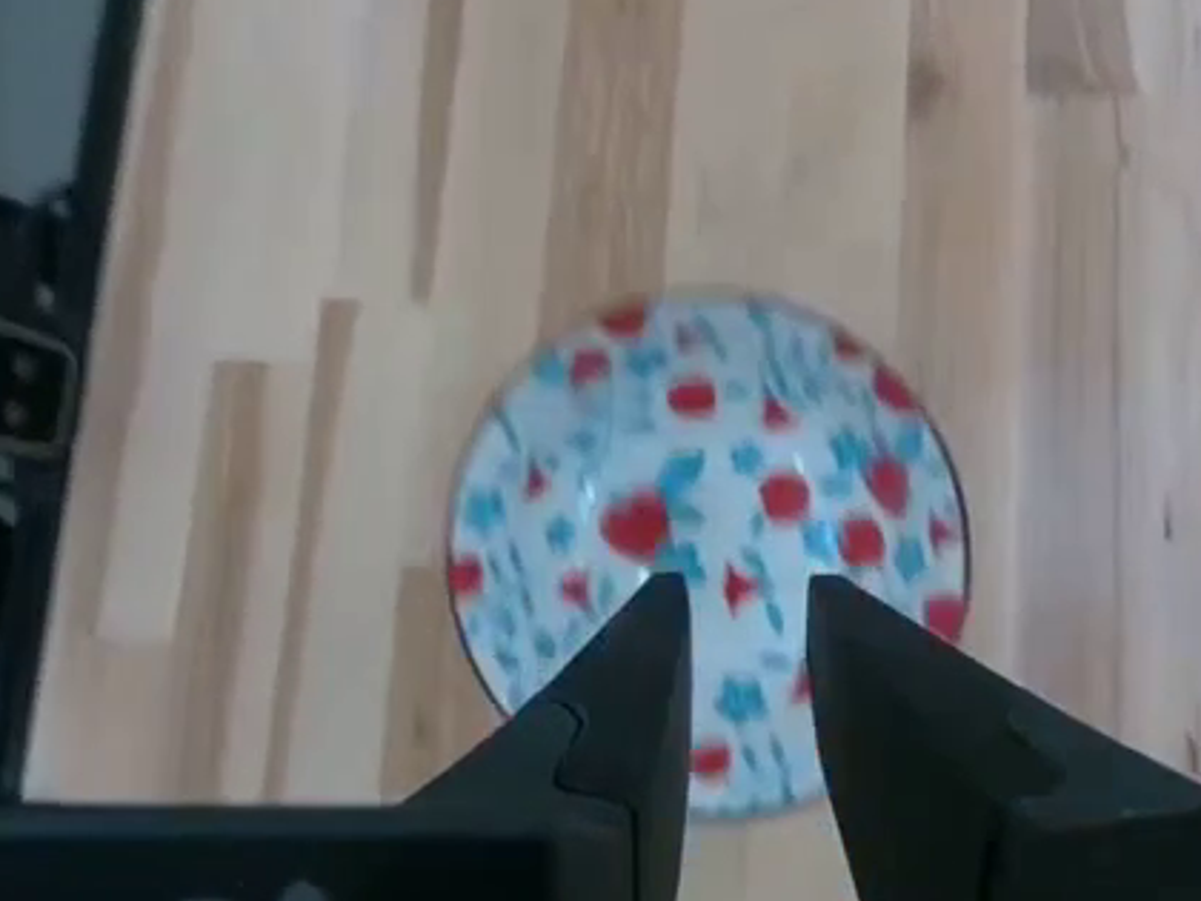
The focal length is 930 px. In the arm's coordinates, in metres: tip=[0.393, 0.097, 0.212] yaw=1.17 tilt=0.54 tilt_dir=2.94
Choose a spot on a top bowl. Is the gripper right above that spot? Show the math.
Top bowl: at (713, 544)
Where the gripper would land: (760, 602)
Offset right in the picture: about -0.012 m
Offset up in the picture: about 0.016 m
Picture right, in the arm's axes = (cos(yaw), sin(yaw)) = (cos(1.17), sin(1.17)) = (0.390, 0.921)
Picture up, in the arm's axes = (-sin(yaw), cos(yaw)) = (-0.921, 0.390)
Move = offset right * picture right + offset up * picture up = -0.012 * (0.390, 0.921) + 0.016 * (-0.921, 0.390) = (-0.019, -0.005) m
Goal = tip + move = (0.393, 0.097) + (-0.019, -0.005) = (0.374, 0.092) m
Length of the move = sqrt((-0.019)^2 + (-0.005)^2) = 0.01965 m
Lined up (within 0.02 m)? 0.01965 < 0.02, so yes
